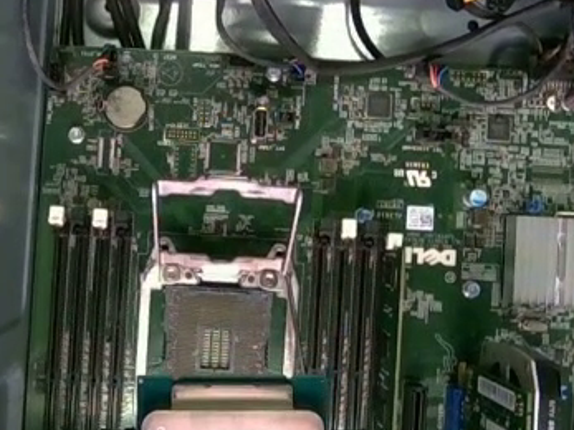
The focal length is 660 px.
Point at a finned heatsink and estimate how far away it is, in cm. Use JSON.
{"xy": [556, 258], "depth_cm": 30.2}
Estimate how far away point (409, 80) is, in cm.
31.7
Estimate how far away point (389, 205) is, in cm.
31.6
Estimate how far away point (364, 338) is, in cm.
31.1
